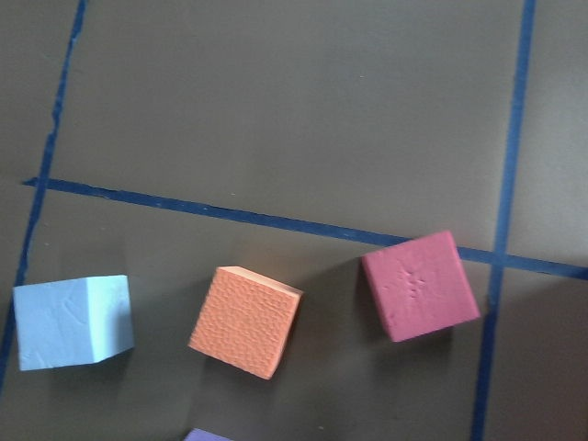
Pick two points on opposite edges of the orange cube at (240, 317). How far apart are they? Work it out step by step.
True span ≈ 6.2 cm
Opposite edges: (204, 304), (286, 335)
Span in the image = √((286 - 204)² + (335 - 304)²) = 88 px
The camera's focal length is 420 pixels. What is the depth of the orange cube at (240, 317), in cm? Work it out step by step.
Depth = focal length × true span / span in the image = 420 × 6.2 / 88 = 29.6 cm
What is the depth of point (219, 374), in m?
0.353
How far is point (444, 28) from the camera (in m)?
0.362
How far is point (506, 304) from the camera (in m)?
0.336
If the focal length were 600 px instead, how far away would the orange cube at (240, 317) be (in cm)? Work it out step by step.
Depth = focal length × true span / span in the image = 600 × 6.2 / 88 = 42.3 cm
